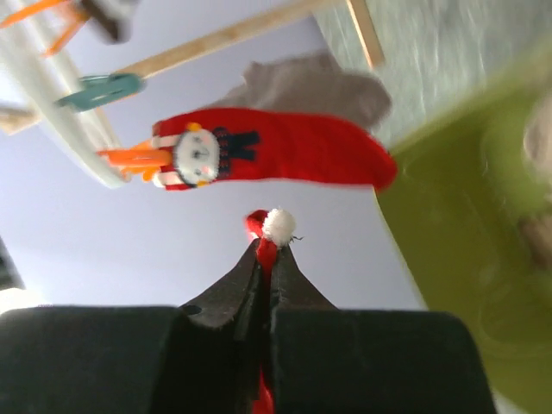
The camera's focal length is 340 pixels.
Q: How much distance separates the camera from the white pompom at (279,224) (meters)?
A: 0.129
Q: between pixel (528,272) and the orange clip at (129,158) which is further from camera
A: pixel (528,272)
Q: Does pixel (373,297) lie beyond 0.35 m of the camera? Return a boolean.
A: True
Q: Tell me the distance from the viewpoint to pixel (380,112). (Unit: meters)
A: 0.414
